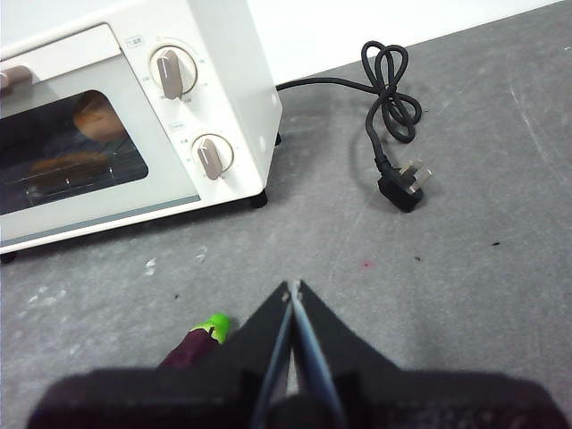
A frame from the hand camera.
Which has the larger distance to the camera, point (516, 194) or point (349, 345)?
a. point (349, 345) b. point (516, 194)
b. point (516, 194)
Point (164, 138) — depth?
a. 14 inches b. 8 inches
a. 14 inches
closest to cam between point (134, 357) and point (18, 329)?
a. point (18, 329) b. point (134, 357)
b. point (134, 357)
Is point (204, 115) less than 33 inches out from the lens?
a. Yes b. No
a. Yes
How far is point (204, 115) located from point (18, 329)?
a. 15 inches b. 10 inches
b. 10 inches
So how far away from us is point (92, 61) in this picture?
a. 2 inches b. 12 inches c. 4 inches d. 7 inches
b. 12 inches
